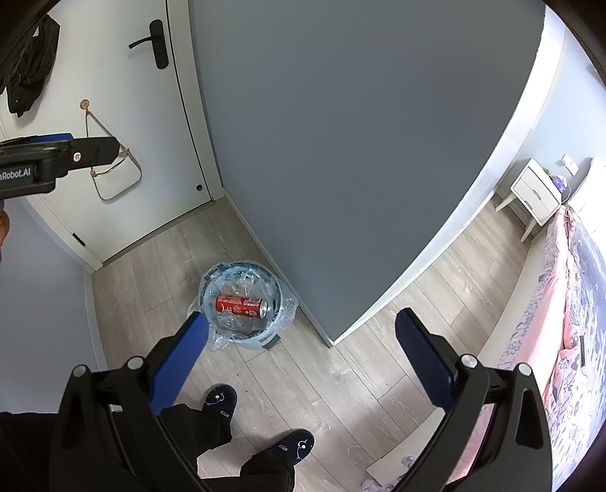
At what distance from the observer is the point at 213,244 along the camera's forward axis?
3.520 feet

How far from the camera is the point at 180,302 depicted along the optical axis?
90.7cm

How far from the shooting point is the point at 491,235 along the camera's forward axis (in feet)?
4.044

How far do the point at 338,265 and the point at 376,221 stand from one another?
185mm

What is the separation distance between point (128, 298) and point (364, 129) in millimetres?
1174

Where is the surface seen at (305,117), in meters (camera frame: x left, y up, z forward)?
(-0.005, 0.208, 0.315)

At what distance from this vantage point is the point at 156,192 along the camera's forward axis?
93.3 centimetres

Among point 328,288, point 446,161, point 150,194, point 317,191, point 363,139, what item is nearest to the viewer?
point 446,161

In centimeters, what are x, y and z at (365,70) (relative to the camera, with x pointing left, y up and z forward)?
(-6.6, 19.0, 18.0)

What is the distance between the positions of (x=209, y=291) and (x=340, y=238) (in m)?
0.437

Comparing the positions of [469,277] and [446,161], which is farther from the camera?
[469,277]

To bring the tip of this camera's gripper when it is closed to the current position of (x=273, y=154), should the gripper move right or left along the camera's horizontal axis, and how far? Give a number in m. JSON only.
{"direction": "left", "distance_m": 0.063}

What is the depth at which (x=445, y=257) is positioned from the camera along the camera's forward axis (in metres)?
1.108

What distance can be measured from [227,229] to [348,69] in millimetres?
1020

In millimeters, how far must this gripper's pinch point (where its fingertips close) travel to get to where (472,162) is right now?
184

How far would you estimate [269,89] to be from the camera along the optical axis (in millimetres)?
344

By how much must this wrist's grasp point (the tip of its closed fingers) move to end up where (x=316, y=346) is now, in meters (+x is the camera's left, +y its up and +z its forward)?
(-0.056, -0.323, 0.723)

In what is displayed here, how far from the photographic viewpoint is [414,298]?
3.209 feet

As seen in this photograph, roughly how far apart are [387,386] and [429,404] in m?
0.229

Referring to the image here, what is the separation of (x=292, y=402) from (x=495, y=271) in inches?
53.60

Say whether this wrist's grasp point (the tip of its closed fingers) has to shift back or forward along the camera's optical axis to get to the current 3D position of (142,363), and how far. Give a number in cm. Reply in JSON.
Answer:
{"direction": "back", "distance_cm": 6.5}

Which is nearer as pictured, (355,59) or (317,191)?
(355,59)

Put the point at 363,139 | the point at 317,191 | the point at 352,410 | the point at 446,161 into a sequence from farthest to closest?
the point at 352,410 > the point at 317,191 > the point at 363,139 > the point at 446,161

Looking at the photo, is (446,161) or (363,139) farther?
(363,139)

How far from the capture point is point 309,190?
0.427 m

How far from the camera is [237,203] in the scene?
1060 millimetres

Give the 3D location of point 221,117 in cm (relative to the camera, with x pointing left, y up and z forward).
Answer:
(26.7, 45.2, 64.8)
